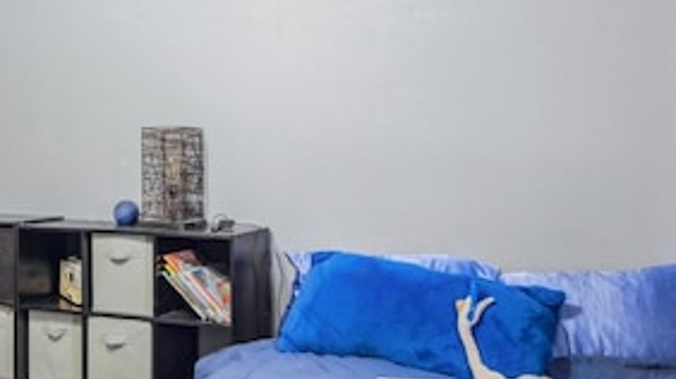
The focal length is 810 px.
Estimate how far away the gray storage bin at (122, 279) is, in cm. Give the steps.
Endpoints: (122, 233), (122, 315)
Actual size ≈ 29.2 cm
Apparent size = 315 − 233 = 82 px
Distance = focal length × actual size / apparent size = 810 × 29.2 / 82 = 288.4 cm
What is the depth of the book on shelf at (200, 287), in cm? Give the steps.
Endpoints: (166, 253), (230, 323)
Actual size ≈ 32.5 cm
Apparent size = √((230 − 166)² + (323 − 253)²) = 95 px
Distance = focal length × actual size / apparent size = 810 × 32.5 / 95 = 277.1 cm
